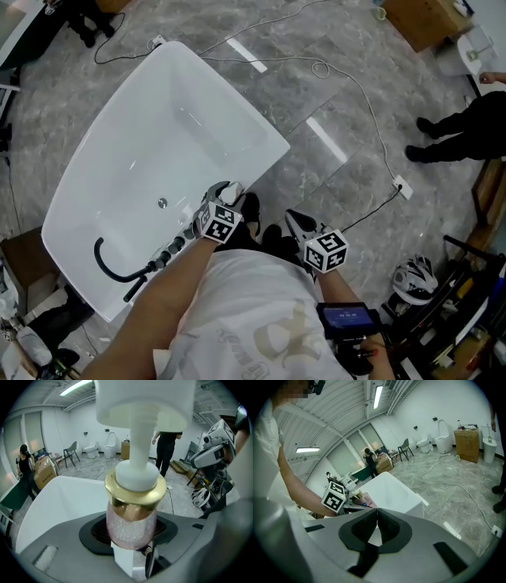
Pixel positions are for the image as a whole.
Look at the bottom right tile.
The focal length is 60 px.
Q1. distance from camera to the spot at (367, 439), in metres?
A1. about 3.083 metres

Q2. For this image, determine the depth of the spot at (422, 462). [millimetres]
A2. about 1513 millimetres

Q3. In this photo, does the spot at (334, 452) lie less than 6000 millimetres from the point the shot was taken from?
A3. yes

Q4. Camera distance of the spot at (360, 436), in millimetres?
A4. about 2944 millimetres

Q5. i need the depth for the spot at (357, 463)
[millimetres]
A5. about 3493 millimetres

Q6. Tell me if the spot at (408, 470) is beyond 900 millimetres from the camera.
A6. yes

